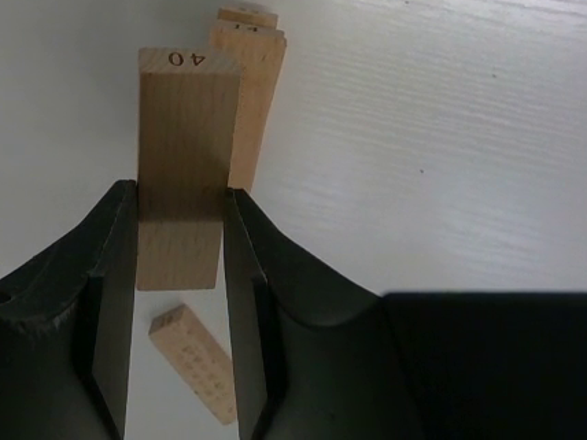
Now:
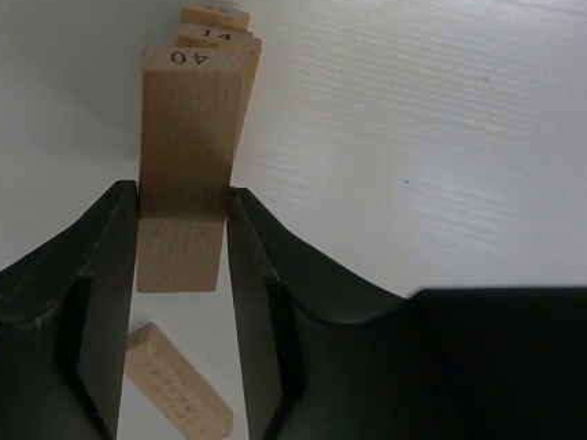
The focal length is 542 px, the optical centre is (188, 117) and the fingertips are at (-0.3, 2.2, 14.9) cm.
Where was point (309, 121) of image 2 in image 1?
[330, 114]
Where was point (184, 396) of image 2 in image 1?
[213, 374]
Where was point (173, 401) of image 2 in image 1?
[203, 378]
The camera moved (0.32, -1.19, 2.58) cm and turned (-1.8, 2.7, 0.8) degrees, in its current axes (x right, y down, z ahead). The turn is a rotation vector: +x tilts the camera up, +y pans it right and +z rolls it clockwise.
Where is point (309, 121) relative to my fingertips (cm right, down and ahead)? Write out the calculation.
Match in image 1: (330, 114)
Lens distortion: small
Without the rotation = (330, 114) rotated by (1.8, -2.7, -0.8) degrees = (303, 95)
Shift in y = 95 - 121 = -26 px
Pixels from centre = 95 - 117 = -22 px
Depth = (focal length * move down - pixels from centre * move ahead) / shift = (542 * (-1.19) - (-22) * 2.58) / (-26) = (-644.98 - (-56.76)) / (-26) = -588.22 / (-26) = 22.6 cm
Right of the camera = (x - centre x) * depth / focal length = (309 - 188) * 22.6 / 542 = 5.0 cm
Down from the camera = (y - centre y) * depth / focal length = (121 - 117) * 22.6 / 542 = 0.2 cm
From the fingertips = (right, down, depth) - fingertips = (5.0, 0.2, 22.6) - (-0.3, 2.2, 14.9) = (5.3, -2.0, 7.7) cm
Is that point where the fingertips would close? no
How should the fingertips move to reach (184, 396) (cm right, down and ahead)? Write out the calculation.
Match in image 1: (213, 374)
Lens distortion: small
Without the rotation = (213, 374) rotated by (1.8, -2.7, -0.8) degrees = (191, 353)
Shift in y = 353 - 396 = -43 px
Pixels from centre = 353 - 117 = 236 px
Depth = (focal length * move down - pixels from centre * move ahead) / shift = (542 * (-1.19) - 236 * 2.58) / (-43) = (-644.98 - 608.88) / (-43) = -1253.86 / (-43) = 29.2 cm
Right of the camera: about -0.2 cm
Down from the camera: about 15.3 cm
From the fingertips = (right, down, depth) - fingertips = (-0.2, 15.3, 29.2) - (-0.3, 2.2, 14.9) = (0.1, 13.1, 14.3) cm
Is that point where the fingertips would close? no
